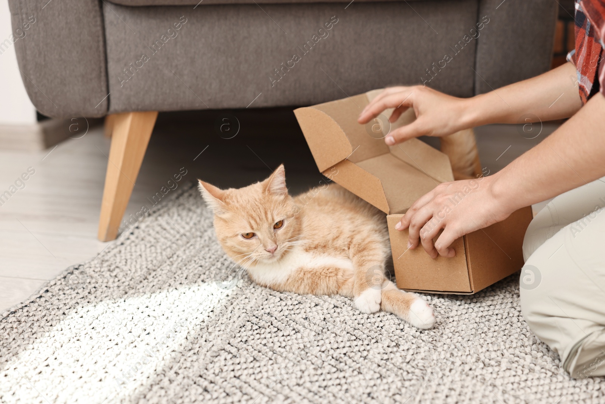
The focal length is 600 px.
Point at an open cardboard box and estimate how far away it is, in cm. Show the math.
Location: (403, 189)
Endpoints: (312, 106), (497, 280)
Apparent span = √((497 - 312)² + (280 - 106)²) = 254 px
Real span ≈ 31.9 cm
Depth = focal length × real span / apparent span = 600 × 31.9 / 254 = 75.4 cm
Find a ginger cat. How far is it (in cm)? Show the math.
Location: (311, 245)
Endpoints: (199, 186), (431, 308)
Apparent span = √((431 - 199)² + (308 - 186)²) = 262 px
Real span ≈ 33.5 cm
Depth = focal length × real span / apparent span = 600 × 33.5 / 262 = 76.7 cm
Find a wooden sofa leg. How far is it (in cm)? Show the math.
Location: (123, 167)
Endpoints: (104, 240), (138, 112)
Apparent span = √((138 - 104)² + (240 - 112)²) = 132 px
Real span ≈ 19.6 cm
Depth = focal length × real span / apparent span = 600 × 19.6 / 132 = 89.1 cm
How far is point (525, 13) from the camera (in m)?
0.89
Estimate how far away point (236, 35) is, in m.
0.86
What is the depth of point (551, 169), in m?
0.57
